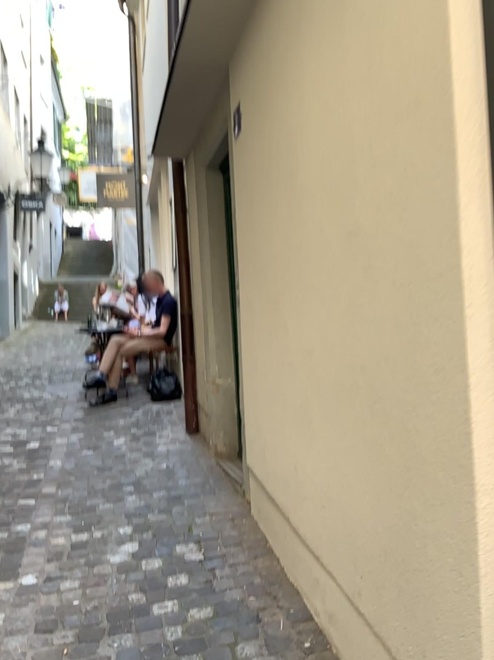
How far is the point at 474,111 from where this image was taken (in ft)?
4.55

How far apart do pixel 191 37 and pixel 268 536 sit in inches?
97.7

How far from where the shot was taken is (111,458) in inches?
191

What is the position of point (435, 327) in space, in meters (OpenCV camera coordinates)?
(0.41, -0.01, 1.49)

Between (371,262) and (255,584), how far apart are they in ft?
5.25

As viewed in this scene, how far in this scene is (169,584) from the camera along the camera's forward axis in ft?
9.45

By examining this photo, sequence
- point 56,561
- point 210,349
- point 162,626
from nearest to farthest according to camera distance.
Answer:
point 162,626
point 56,561
point 210,349

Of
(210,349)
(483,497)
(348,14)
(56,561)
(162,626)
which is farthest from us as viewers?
(210,349)

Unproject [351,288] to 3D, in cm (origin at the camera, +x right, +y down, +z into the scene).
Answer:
(31, -12, 201)

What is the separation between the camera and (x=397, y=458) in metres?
1.74

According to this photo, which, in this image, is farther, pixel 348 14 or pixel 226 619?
pixel 226 619

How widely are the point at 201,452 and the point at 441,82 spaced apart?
387 cm

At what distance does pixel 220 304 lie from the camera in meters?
4.79

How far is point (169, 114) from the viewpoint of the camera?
4576 millimetres

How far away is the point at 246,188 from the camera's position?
11.1 ft

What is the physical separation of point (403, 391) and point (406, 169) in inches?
21.0

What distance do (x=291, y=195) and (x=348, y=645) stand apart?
5.15 ft

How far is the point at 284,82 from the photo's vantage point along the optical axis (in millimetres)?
2642

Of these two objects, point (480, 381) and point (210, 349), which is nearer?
point (480, 381)

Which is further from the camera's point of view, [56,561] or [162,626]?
[56,561]

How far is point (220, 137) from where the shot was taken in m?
4.40

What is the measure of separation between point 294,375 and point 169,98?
2389 millimetres

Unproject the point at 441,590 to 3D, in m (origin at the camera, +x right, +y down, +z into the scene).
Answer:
(0.43, 0.57, 1.52)
